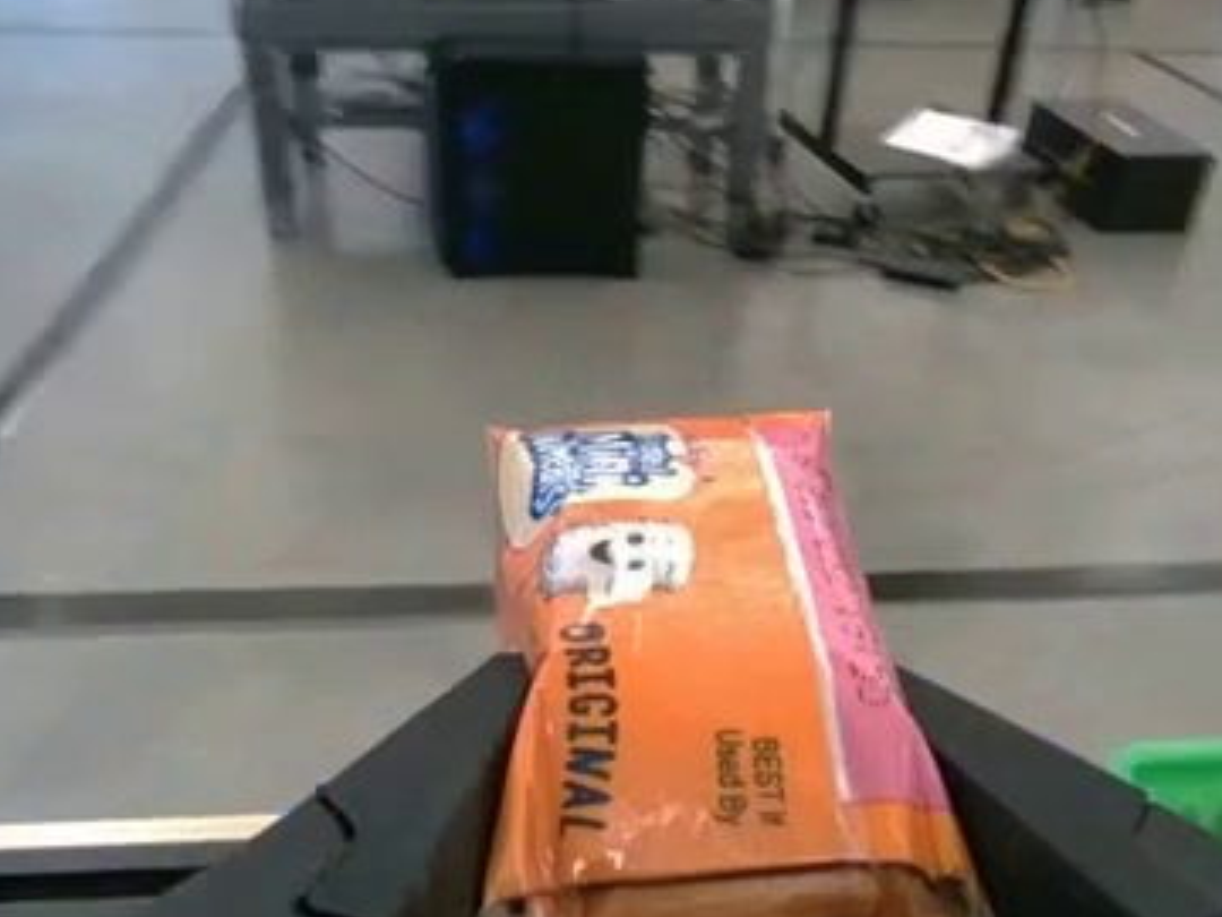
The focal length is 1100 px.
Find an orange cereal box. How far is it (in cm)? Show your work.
Location: (734, 908)
Edges: (510, 764), (931, 764)
Size in pixels = 931 - 510 = 421 px
Real size ~ 3.1 cm
Depth = focal length * real size / size in pixels = 1100 * 3.1 / 421 = 8.1 cm
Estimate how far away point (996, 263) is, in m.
2.622
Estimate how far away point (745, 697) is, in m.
0.085
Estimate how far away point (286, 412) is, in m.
2.030
